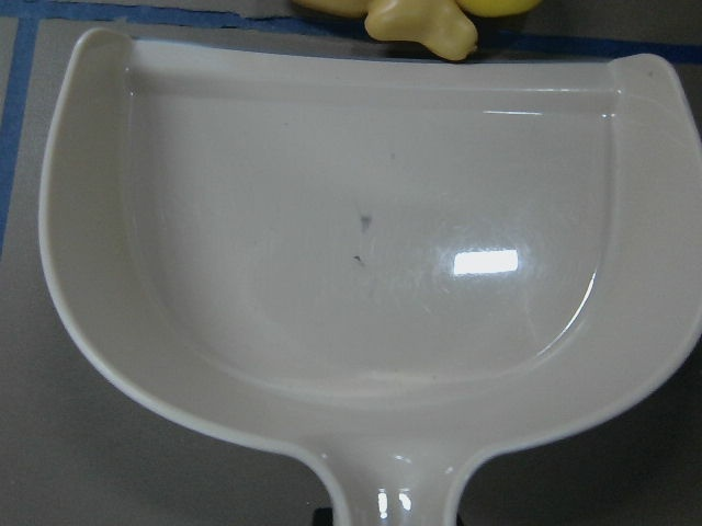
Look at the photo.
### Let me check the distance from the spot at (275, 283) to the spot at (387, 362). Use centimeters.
5.8 cm

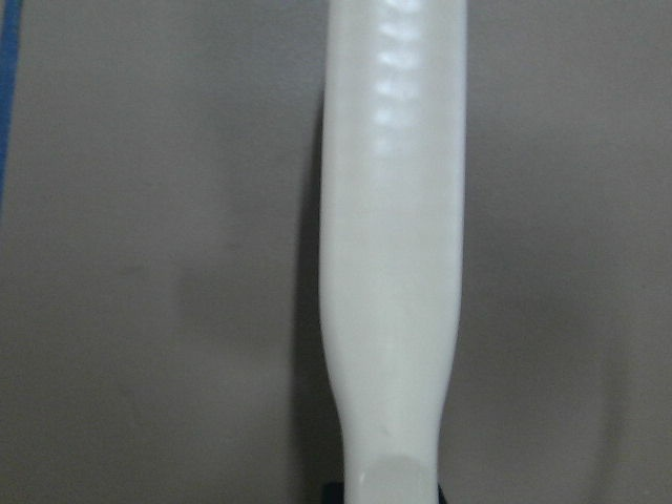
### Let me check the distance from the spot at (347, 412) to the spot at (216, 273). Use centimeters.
12.1 cm

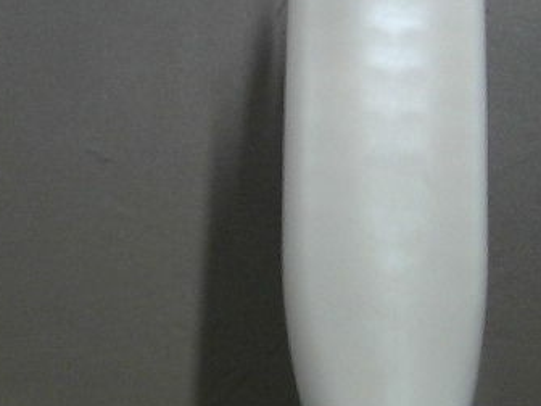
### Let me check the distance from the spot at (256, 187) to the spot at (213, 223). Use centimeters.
1.8 cm

